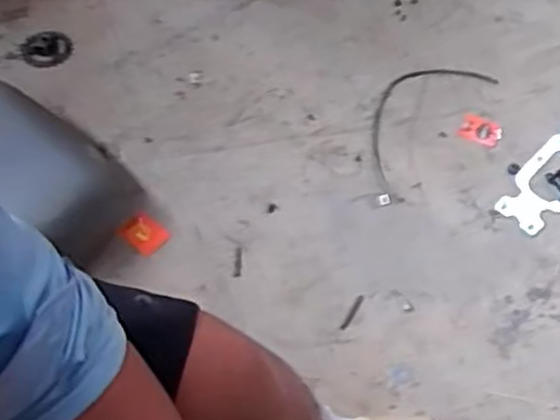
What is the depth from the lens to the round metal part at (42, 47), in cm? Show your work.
Opposite edges: (19, 49), (72, 49)
Real size parallel to the image plane ≈ 9.2 cm
Size in the image = 72 - 19 = 53 px
Focal length ≈ 730 px
Depth = focal length · real size / size in the image = 730 · 9.2 / 53 = 126.7 cm
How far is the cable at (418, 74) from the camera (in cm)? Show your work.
Opposite edges: (485, 74), (383, 193)
Real size parallel to the image plane ≈ 27.7 cm
Size in the image = √((485 - 383)² + (193 - 74)²) = 157 px
Depth = focal length · real size / size in the image = 730 · 27.7 / 157 = 128.8 cm
